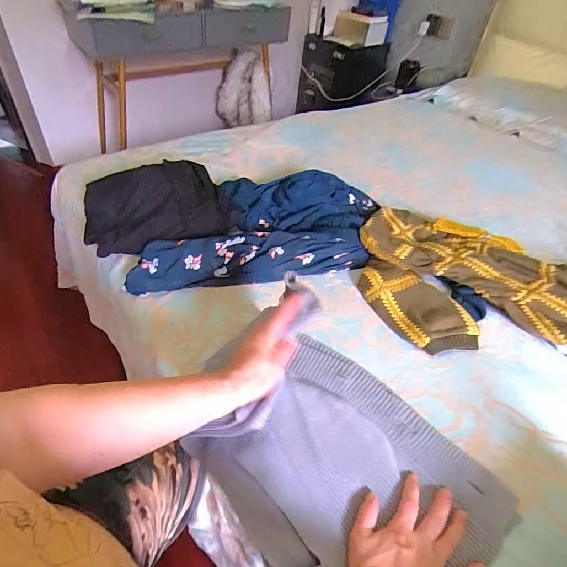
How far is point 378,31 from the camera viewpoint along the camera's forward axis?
241.1 centimetres

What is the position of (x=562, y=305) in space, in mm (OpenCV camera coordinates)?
(485, 45, 682)

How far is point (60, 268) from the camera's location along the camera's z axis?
1242mm

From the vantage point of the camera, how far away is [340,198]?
959 millimetres

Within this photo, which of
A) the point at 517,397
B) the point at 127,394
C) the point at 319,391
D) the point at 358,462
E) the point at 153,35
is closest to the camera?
the point at 127,394

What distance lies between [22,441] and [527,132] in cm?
185.2

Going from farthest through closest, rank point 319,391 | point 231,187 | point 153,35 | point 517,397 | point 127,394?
1. point 153,35
2. point 231,187
3. point 517,397
4. point 319,391
5. point 127,394

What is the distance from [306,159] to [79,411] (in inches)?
41.57

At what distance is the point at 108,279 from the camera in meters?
0.77

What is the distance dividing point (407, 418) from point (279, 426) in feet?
0.64

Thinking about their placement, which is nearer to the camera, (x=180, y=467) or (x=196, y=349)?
(x=180, y=467)

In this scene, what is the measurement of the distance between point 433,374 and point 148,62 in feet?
6.02

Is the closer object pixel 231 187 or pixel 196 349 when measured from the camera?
pixel 196 349

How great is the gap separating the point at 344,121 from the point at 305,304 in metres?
1.16

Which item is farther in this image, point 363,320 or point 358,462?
point 363,320

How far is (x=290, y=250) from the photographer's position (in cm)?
78.1

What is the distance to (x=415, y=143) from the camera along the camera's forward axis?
4.464 feet

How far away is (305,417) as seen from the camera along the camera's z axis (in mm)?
505

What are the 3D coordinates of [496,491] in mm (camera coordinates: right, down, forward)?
(279, 277, 478)

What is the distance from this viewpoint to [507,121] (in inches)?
62.79

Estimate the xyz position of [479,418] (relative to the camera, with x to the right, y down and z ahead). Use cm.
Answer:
(29.5, 21.0, 56.2)

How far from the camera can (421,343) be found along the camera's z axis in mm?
651

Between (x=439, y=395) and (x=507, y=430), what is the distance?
0.340 ft
